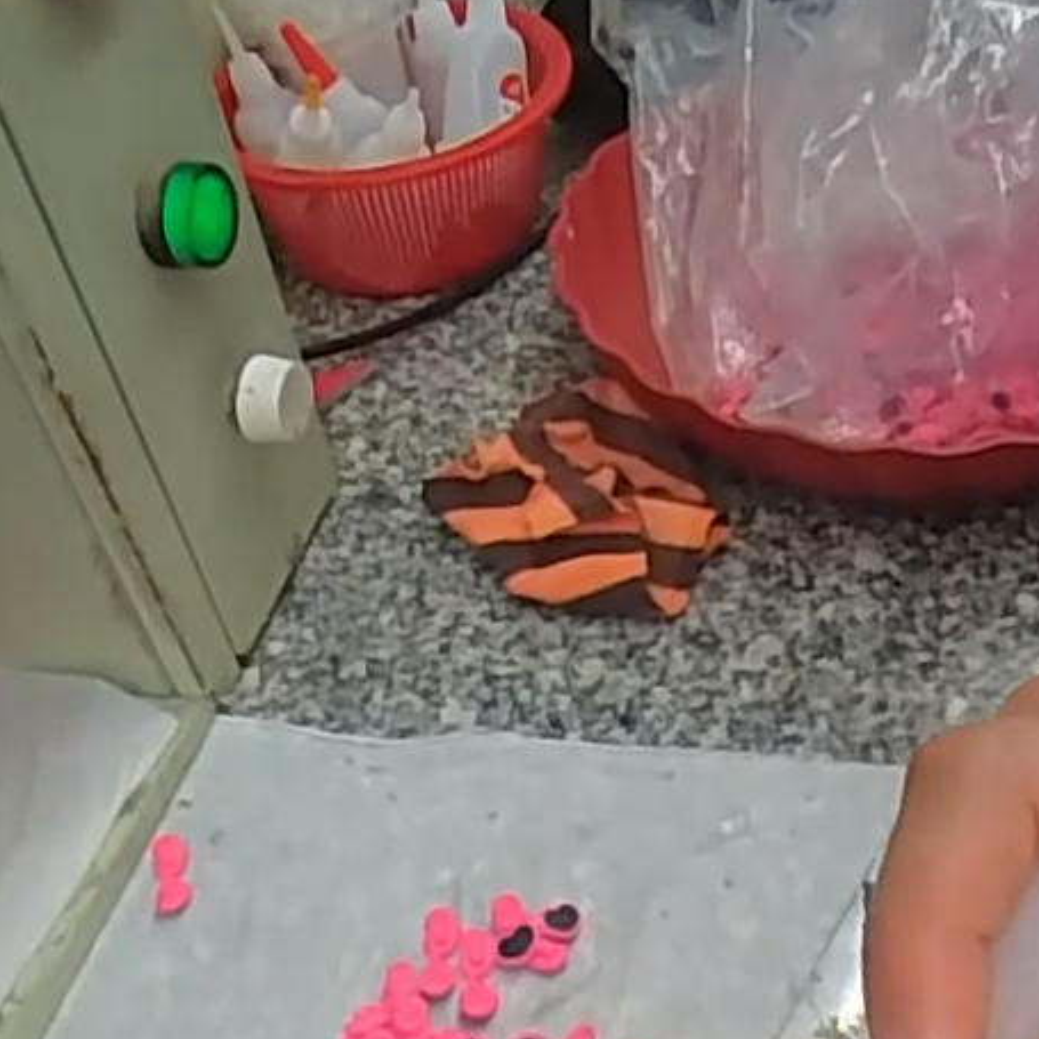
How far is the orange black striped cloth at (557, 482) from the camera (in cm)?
48.4
